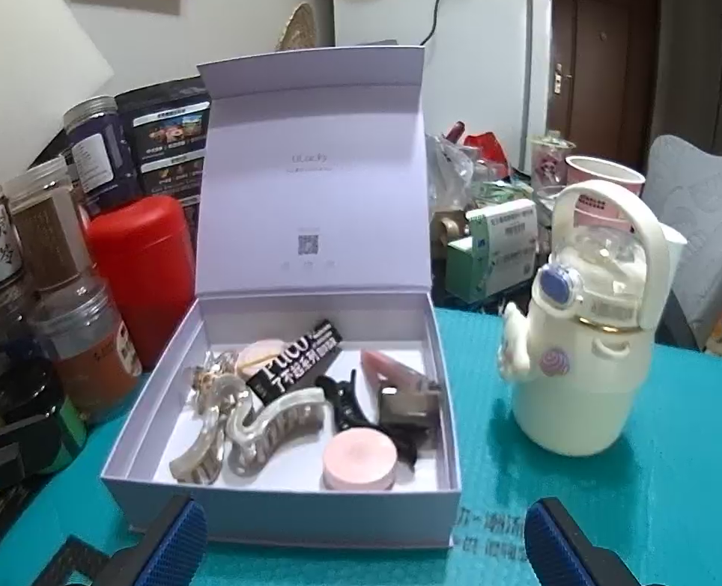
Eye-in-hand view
Compare the depth of the spot at (69,277) and the spot at (268,243); which is closer to the camera?
Answer:
The spot at (69,277), by the look of it.
Depth reading at the spot at (593,466)? Use cm.
Answer:
Around 29.7 centimetres.
What's the camera's distance to the spot at (8,135)? Use cm.
Answer:
About 33.3 centimetres from the camera.
Pick the farther one: the spot at (594,46) or the spot at (469,476).
Answer:
The more distant is the spot at (594,46).
Find the distance between the spot at (590,438) and the camera. Use cm.
Answer:
The camera is 28.6 centimetres from the spot at (590,438).
Distance, the spot at (590,438) to the spot at (469,476)? Use cm.
Answer:
roughly 9.2 centimetres
Estimate the distance that separates the spot at (8,135) and the spot at (69,277). Use cm.
Answer:
I get 17.9 centimetres.
